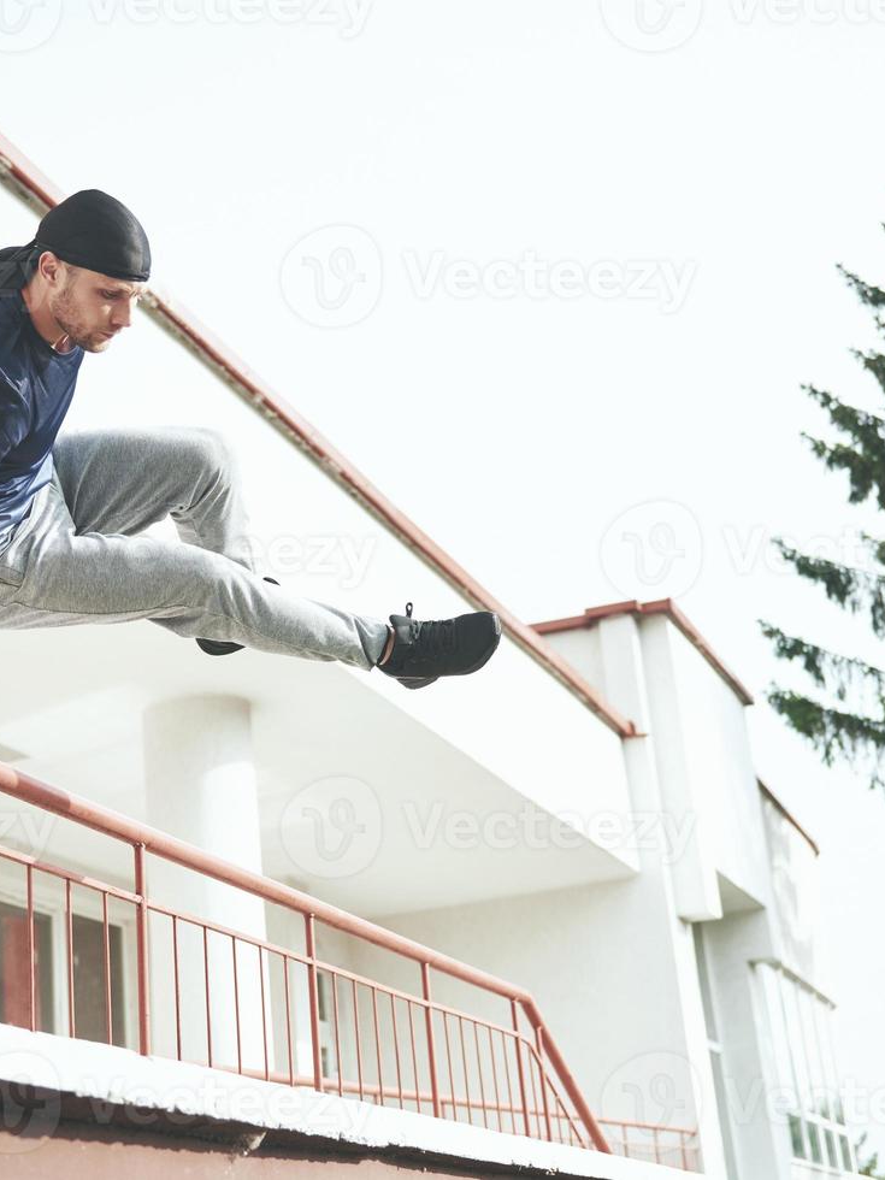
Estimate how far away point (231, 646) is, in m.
4.27
